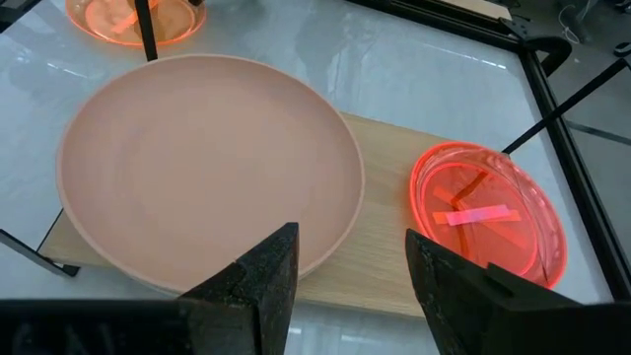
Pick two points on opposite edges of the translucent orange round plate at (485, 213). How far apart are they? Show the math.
Actual size ≈ 15.1 cm
Opposite edges: (413, 171), (565, 246)
Size in the image = √((565 - 413)² + (246 - 171)²) = 169 px
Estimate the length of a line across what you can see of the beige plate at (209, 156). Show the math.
Actual size ≈ 18.5 cm
Opposite edges: (59, 190), (358, 149)
Size in the image = √((358 - 59)² + (190 - 149)²) = 302 px
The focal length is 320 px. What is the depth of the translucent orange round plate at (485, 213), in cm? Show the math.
Depth = focal length · actual size / size in the image = 320 · 15.1 / 169 = 28.6 cm
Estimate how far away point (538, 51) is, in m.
0.599
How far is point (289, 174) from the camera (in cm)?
24.5
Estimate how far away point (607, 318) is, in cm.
3.9
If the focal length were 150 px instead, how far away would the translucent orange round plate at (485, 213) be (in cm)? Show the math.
Depth = focal length · actual size / size in the image = 150 · 15.1 / 169 = 13.4 cm
